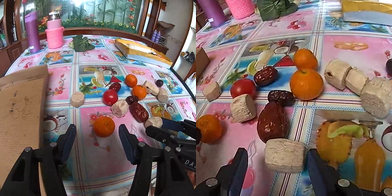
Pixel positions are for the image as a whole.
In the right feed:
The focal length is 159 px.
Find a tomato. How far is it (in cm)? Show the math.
Location: (242, 87)
Endpoints: (230, 87), (256, 87)
Apparent size = 256 - 230 = 26 px
Actual size: about 3.1 cm
Depth = focal length * actual size / apparent size = 159 * 3.1 / 26 = 19.0 cm
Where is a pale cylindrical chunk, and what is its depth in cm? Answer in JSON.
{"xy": [285, 155], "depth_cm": 11.9}
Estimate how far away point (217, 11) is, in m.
0.447
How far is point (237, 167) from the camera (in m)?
0.092
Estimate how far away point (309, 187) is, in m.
0.117
